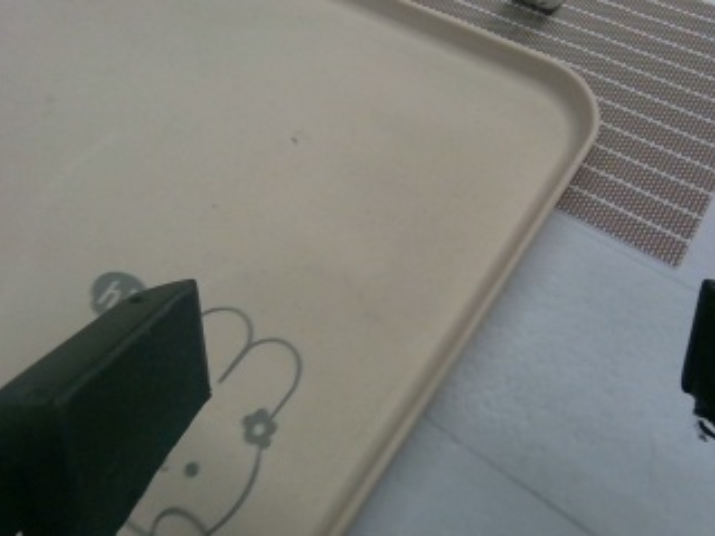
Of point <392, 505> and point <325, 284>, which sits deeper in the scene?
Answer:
point <325, 284>
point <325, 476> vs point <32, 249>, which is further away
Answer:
point <32, 249>
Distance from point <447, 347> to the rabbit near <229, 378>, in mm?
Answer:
approximately 75 mm
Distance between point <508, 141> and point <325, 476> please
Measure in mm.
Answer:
approximately 147 mm
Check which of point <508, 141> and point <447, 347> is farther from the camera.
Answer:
point <508, 141>
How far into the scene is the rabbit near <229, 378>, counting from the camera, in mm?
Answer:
approximately 170 mm
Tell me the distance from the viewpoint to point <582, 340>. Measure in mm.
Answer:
approximately 163 mm
